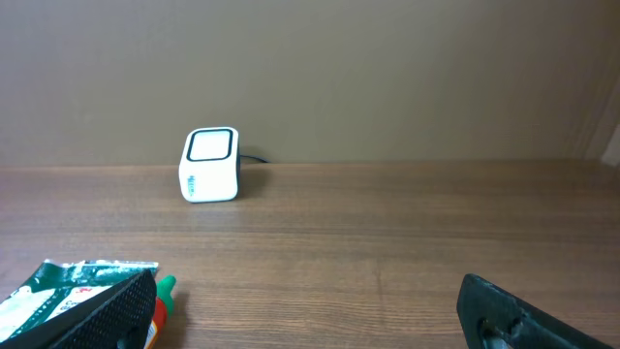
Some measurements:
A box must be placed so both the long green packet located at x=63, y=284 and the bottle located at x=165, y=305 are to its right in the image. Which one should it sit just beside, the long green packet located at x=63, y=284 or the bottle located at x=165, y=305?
The long green packet
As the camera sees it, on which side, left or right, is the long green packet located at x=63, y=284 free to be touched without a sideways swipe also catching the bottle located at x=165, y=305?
Left
